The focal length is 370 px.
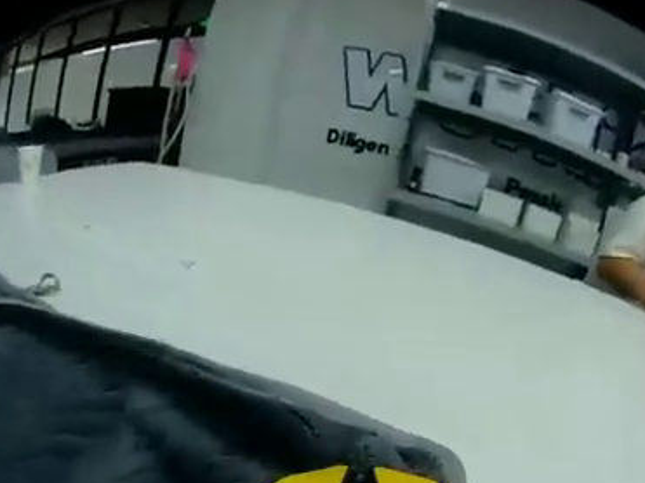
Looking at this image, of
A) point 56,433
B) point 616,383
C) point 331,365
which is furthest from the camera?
point 616,383

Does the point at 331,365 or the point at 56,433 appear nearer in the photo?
the point at 56,433

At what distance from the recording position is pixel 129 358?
187mm

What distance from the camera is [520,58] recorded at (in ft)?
6.409

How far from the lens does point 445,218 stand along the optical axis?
88.75 inches

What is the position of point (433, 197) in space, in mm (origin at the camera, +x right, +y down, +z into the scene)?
(626, -264, 2026)

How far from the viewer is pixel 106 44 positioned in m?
3.545

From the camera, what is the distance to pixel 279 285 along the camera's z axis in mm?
394

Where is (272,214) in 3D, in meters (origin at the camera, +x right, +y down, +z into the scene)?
(-0.095, -0.052, 0.696)

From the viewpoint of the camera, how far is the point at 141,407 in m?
0.161

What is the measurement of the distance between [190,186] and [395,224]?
486 millimetres

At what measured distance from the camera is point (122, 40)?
3.474m

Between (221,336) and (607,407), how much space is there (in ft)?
1.251

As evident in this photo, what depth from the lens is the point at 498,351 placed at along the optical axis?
340 mm

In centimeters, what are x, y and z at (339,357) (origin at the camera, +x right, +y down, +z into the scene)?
(1.4, 9.2, 28.4)

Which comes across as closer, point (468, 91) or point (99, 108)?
point (468, 91)

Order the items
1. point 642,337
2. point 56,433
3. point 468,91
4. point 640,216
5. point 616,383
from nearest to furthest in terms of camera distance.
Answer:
point 56,433, point 616,383, point 642,337, point 640,216, point 468,91

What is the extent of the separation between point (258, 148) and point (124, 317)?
8.208ft

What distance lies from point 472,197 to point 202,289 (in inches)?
77.85

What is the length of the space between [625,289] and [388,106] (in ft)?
6.595

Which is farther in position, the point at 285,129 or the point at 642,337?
the point at 285,129

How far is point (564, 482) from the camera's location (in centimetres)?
16.9

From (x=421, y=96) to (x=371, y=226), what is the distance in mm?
1333
